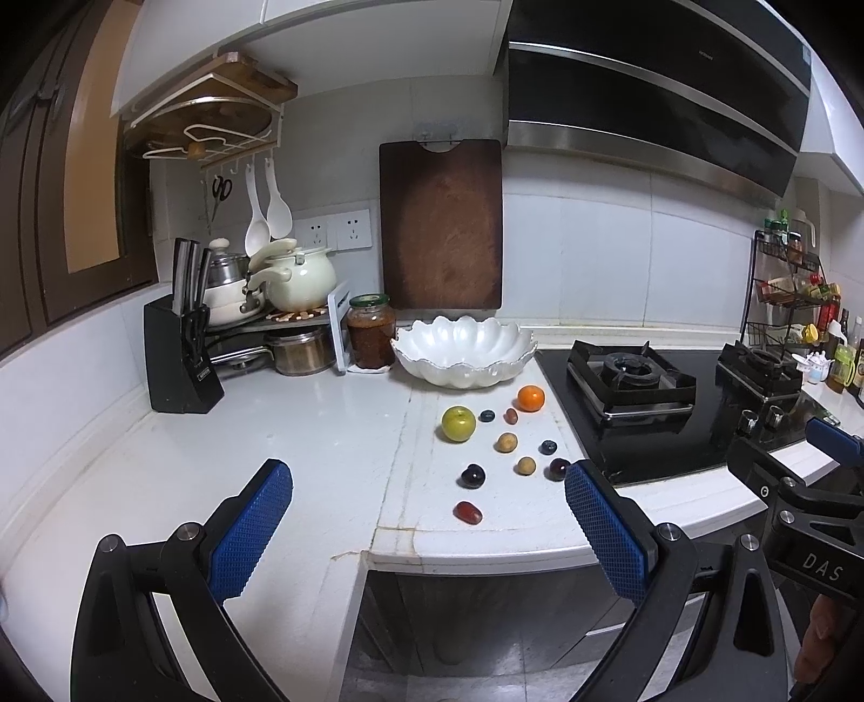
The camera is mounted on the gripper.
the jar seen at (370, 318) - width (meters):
0.09
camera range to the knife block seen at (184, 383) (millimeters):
508
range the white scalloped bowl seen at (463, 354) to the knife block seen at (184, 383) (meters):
0.59
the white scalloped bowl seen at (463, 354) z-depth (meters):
0.73
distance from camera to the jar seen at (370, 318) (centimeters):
65
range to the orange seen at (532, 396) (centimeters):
51
